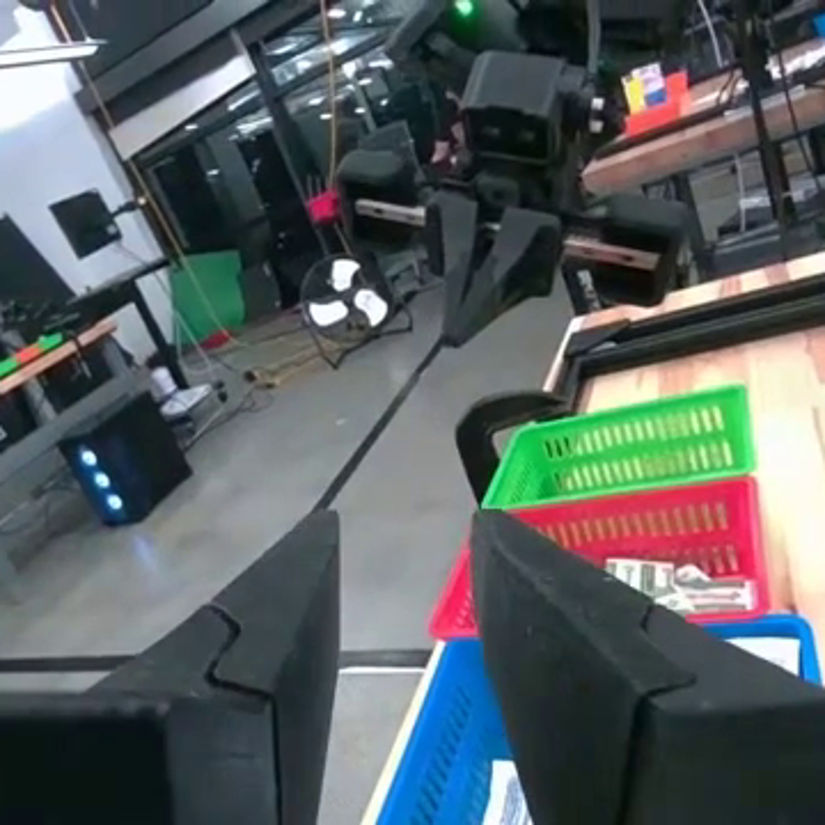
With respect to the gripper, is the blue bin at pixel <457, 741> located on the left or on the right?
Easy: right.
How far forward of the tool tip is the green bin at pixel <670, 443>, along the tool axis?
14.4in or so.
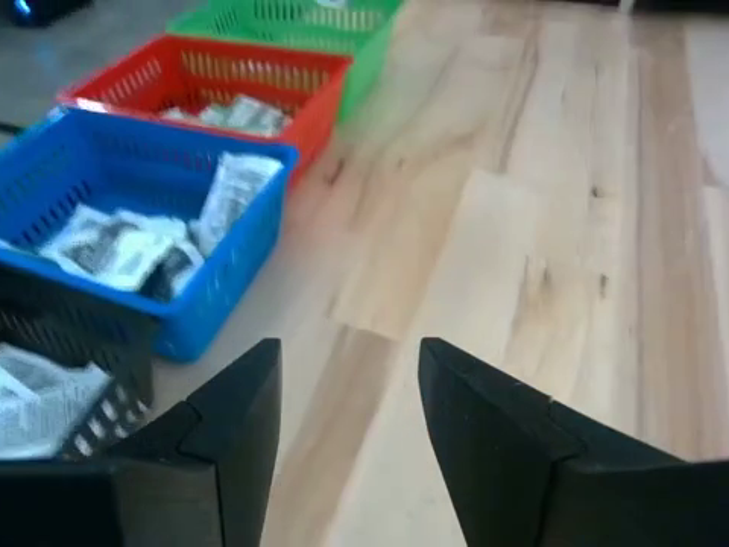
With respect to the gripper, is the white wipe packet at pixel <246, 172> located on the left or on the right?
Easy: left.
How far forward of the tool tip is the blue bin at pixel <108, 161>, along the tool axis?
8.2in or so.
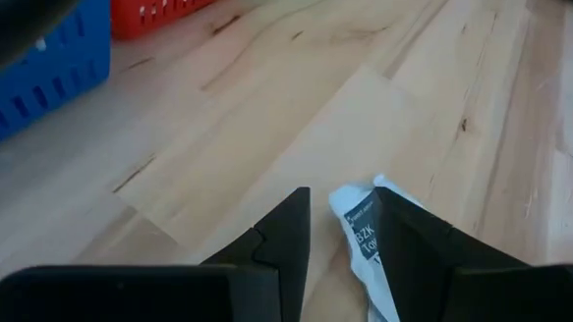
With respect to the gripper, is the blue bin at pixel <62, 68> located on the left or on the right?
Easy: left.
How far forward of the tool tip is the blue bin at pixel <62, 68>, along the tool axis?
1.0in or so.
